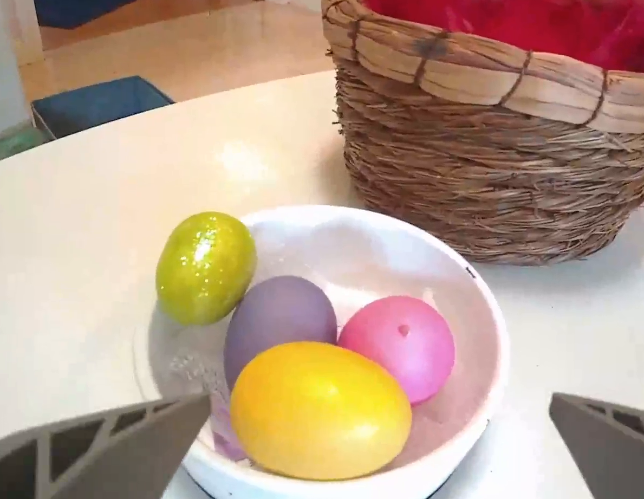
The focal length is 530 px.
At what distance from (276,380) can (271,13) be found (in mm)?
3418

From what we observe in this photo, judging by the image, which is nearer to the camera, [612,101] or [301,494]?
[301,494]

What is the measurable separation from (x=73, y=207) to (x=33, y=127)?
120.1 cm

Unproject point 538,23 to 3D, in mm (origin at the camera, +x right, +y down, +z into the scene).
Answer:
(152, -162, 352)

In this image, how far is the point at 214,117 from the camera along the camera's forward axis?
0.427 m

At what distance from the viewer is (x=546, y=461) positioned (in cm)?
20.8

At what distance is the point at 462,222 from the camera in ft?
0.928

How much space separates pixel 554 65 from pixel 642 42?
12.4cm

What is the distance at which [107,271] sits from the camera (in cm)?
28.6

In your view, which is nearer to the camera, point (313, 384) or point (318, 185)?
point (313, 384)

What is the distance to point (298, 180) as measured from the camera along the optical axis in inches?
14.26

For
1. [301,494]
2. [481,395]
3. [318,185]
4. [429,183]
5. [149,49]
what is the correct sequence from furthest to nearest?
[149,49] → [318,185] → [429,183] → [481,395] → [301,494]

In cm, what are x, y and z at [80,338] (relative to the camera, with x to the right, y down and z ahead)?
(-11.5, 4.2, 25.1)

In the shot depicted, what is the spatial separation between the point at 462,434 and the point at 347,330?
0.053m

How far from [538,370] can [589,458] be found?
165 millimetres

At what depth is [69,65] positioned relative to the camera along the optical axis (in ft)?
8.149

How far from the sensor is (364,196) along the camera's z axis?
334 mm

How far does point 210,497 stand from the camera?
7.68 inches

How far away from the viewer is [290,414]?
147mm

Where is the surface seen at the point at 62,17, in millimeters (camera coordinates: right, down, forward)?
(-1524, -1347, 2993)

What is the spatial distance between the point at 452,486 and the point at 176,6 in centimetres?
358.9

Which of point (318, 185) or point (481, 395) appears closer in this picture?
point (481, 395)

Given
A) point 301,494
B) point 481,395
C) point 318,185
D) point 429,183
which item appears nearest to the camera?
point 301,494
